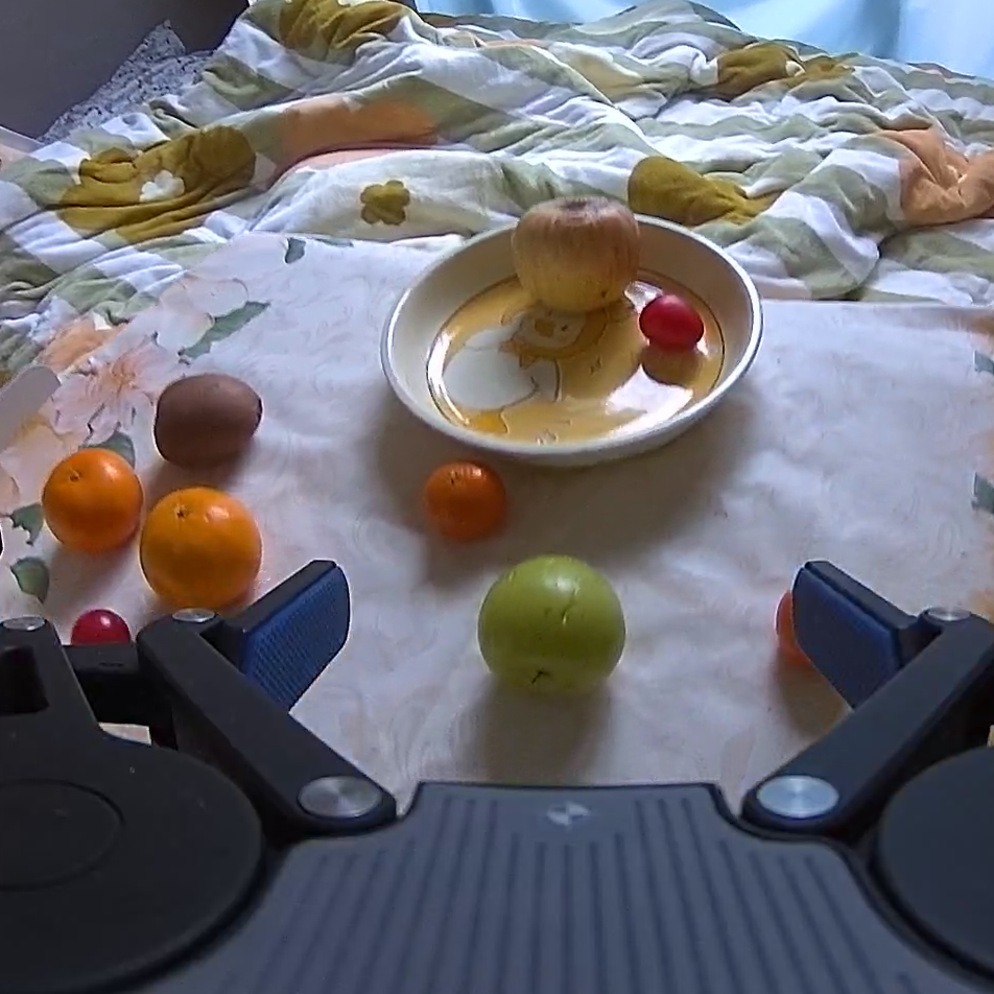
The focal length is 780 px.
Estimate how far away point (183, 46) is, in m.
1.461
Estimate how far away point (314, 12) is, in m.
1.153
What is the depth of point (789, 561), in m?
0.317
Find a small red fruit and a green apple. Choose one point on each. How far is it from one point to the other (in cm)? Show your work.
Small red fruit: pixel (672, 327), depth ~ 40.2 cm
Green apple: pixel (551, 623), depth ~ 26.0 cm
Offset across the image ~ 12.8 cm
Depth offset = 40.2 - 26.0 = 14.2 cm
Distance = sqrt(offset across the image**2 + depth offset**2) = sqrt(12.8**2 + 14.2**2) = 19.1 cm
